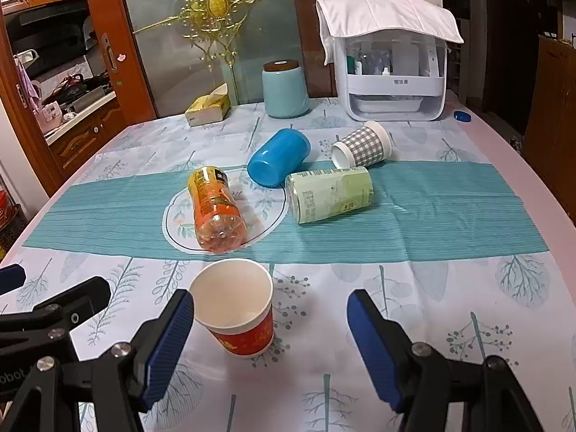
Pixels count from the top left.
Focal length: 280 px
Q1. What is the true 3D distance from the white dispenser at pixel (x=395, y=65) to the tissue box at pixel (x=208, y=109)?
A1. 19.0 inches.

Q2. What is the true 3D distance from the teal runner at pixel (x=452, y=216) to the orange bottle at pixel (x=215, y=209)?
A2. 12.7 inches.

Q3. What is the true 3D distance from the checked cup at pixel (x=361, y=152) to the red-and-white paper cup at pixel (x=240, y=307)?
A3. 12.3 inches.

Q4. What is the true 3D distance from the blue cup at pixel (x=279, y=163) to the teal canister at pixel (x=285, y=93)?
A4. 11.6 inches.

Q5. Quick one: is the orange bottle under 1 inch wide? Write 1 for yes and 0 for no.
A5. 0

